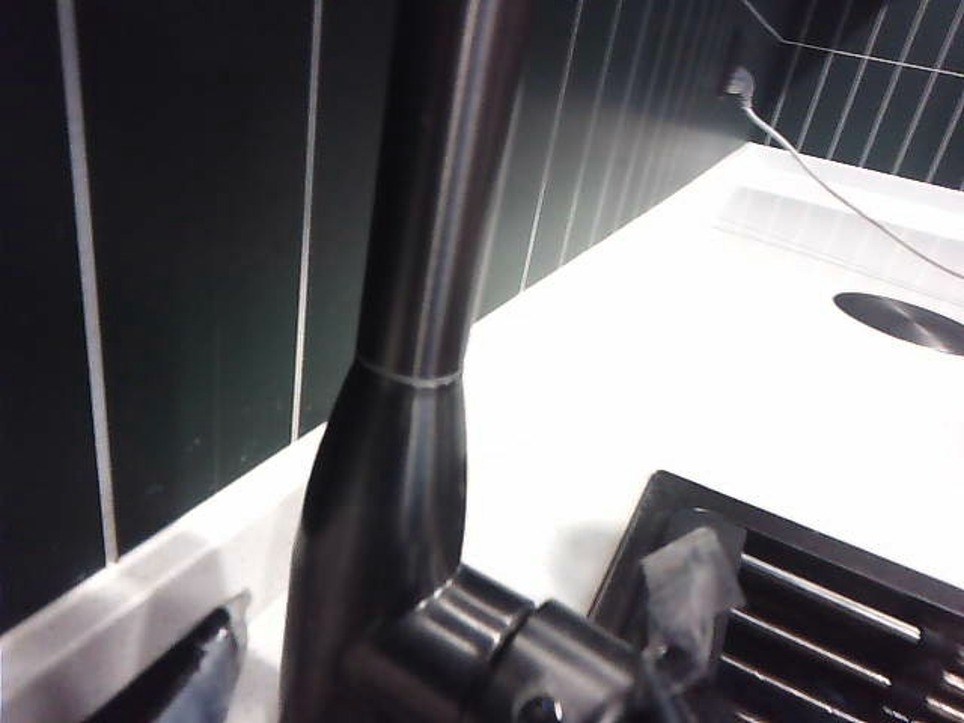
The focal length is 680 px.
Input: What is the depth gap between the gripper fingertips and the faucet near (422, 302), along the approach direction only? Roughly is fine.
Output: About 0.06 metres.
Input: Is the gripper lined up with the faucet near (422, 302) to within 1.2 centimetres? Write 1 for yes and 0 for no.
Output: 0
